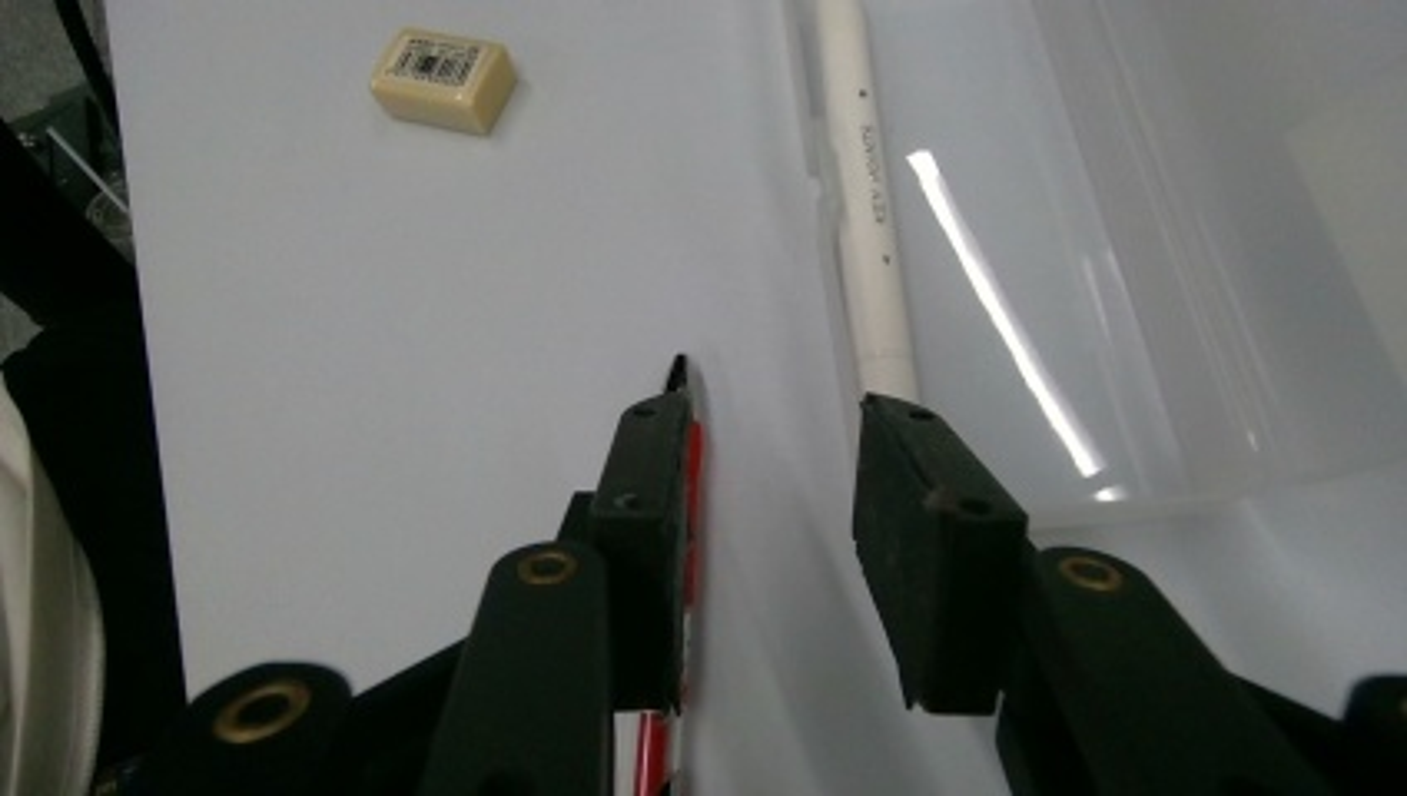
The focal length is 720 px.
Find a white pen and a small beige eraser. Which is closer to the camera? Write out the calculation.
White pen: pixel (871, 280), depth ≈ 15.6 cm
Small beige eraser: pixel (443, 77), depth ≈ 19.2 cm
Depths: 15.6 < 19.2
Closer to the camera: white pen
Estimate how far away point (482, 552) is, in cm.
15.6
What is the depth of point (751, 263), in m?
0.176
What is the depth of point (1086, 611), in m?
0.063
